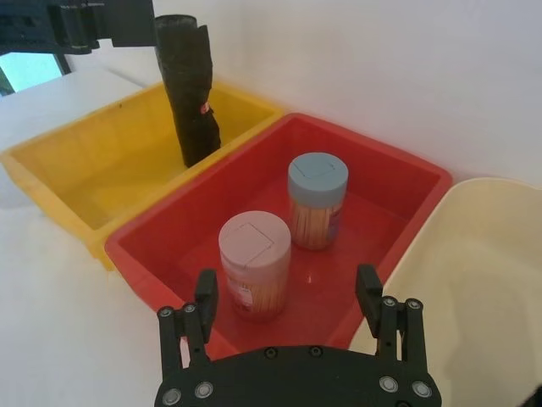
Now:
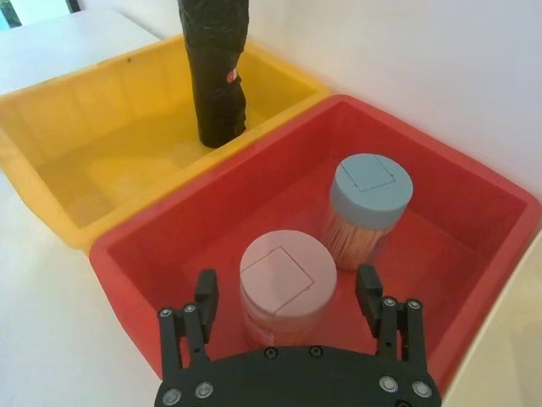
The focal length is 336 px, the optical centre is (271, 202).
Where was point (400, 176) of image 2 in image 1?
[337, 165]
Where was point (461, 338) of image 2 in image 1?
[387, 271]
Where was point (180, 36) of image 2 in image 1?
[160, 82]
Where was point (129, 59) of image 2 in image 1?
[120, 105]
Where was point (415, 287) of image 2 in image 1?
[369, 257]
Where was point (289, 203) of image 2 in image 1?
[262, 205]
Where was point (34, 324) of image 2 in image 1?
[60, 319]
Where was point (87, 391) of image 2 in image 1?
[109, 363]
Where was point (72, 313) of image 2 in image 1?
[90, 307]
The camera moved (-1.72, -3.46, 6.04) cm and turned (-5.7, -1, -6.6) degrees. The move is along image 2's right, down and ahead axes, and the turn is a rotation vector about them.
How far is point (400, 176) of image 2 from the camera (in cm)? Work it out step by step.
In image 1: (337, 165)
Lens distortion: small
With the camera's turn undone = (337, 165) rotated by (5.7, 1, 6.6) degrees = (350, 139)
Shift in x = 350 − 400 = -50 px
Pixels from centre = 350 − 271 = 79 px
Depth = (focal length × move right − pixels from centre × move ahead) / shift = (336 × (-1.72) − 79 × 6.04) / (-50) = (-577.92 − 477.16) / (-50) = -1055.08 / (-50) = 21.1 cm
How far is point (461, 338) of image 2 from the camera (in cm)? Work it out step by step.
In image 1: (387, 271)
Lens distortion: small
With the camera's turn undone = (387, 271) rotated by (5.7, 1, 6.6) degrees = (385, 250)
Shift in y = 250 − 338 = -88 px
Pixels from centre = 250 − 202 = 48 px
Depth = (focal length × move down − pixels from centre × move ahead) / shift = (336 × (-3.46) − 48 × 6.04) / (-88) = (-1162.56 − 289.92) / (-88) = -1452.48 / (-88) = 16.5 cm
